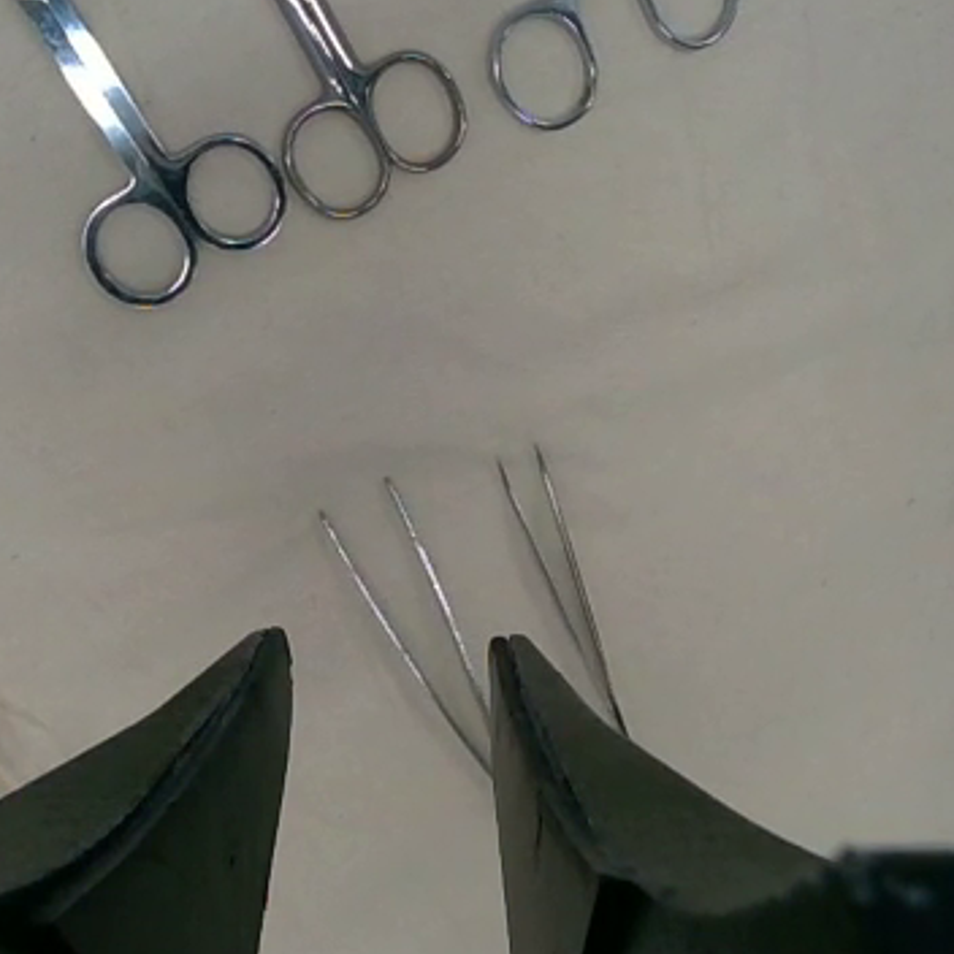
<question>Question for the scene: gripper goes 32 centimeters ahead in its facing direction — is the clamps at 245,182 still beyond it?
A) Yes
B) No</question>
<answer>B)</answer>
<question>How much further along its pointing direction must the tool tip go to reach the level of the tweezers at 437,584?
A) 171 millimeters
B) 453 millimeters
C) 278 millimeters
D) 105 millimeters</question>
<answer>D)</answer>
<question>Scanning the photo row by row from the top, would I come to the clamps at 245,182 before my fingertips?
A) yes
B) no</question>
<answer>A)</answer>
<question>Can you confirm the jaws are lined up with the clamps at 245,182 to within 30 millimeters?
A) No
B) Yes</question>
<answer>A)</answer>
